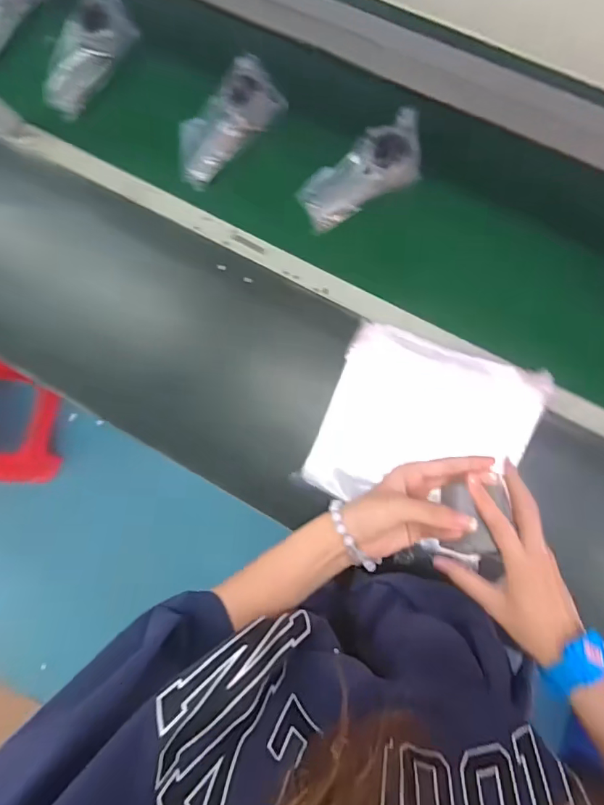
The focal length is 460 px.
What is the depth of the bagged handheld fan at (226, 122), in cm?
67.0
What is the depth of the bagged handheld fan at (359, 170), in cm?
64.0
